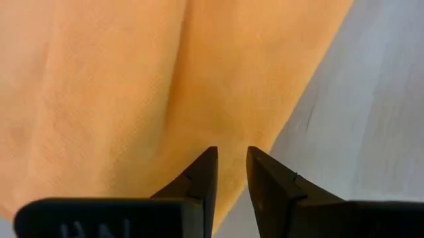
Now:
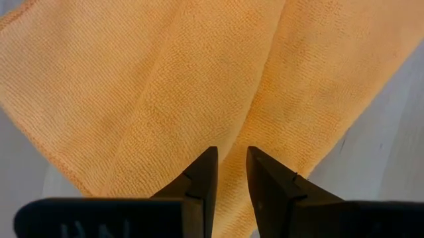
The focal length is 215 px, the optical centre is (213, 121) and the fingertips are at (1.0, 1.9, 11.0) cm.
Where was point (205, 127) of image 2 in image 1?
[122, 115]
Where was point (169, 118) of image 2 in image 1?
[78, 113]
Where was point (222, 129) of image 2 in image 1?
[145, 113]
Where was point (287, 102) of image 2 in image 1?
[226, 65]
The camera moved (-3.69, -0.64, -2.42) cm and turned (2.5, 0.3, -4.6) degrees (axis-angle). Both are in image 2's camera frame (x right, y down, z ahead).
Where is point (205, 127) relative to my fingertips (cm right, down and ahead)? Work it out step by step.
In image 1: (122, 115)
Lens distortion: small
Corrected for the turn = (122, 115) rotated by (-2.5, -0.3, 4.6) degrees = (121, 117)
Shift in x = 121 - 205 = -84 px
Pixels from centre = 121 - 213 = -92 px
Depth = (focal length · move right - pixels from centre · move ahead) / shift = (215 · (-3.69) - (-92) · (-2.42)) / (-84) = (-793.35 - 222.64) / (-84) = -1015.99 / (-84) = 12.1 cm
Right of the camera = (x - centre x) · depth / focal length = (205 - 213) · 12.1 / 215 = -0.5 cm
Down from the camera = (y - centre y) · depth / focal length = (127 - 121) · 12.1 / 215 = 0.3 cm
Offset = (right, down, depth) - fingertips = (-0.5, 0.3, 12.1) - (1.0, 1.9, 11.0) = (-1.5, -1.6, 1.1) cm
If I closed now, would that point be between the fingertips? no
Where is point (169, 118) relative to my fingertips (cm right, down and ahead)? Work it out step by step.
In image 1: (78, 113)
Lens distortion: small
Corrected for the turn = (78, 113) rotated by (-2.5, -0.3, 4.6) degrees = (77, 112)
Shift in x = 77 - 169 = -92 px
Pixels from centre = 77 - 213 = -136 px
Depth = (focal length · move right - pixels from centre · move ahead) / shift = (215 · (-3.69) - (-136) · (-2.42)) / (-92) = (-793.35 - 329.12) / (-92) = -1122.47 / (-92) = 12.2 cm
Right of the camera = (x - centre x) · depth / focal length = (169 - 213) · 12.2 / 215 = -2.5 cm
Down from the camera = (y - centre y) · depth / focal length = (118 - 121) · 12.2 / 215 = -0.2 cm
Offset = (right, down, depth) - fingertips = (-2.5, -0.2, 12.2) - (1.0, 1.9, 11.0) = (-3.5, -2.1, 1.2) cm
If I closed now, would that point be between the fingertips? no
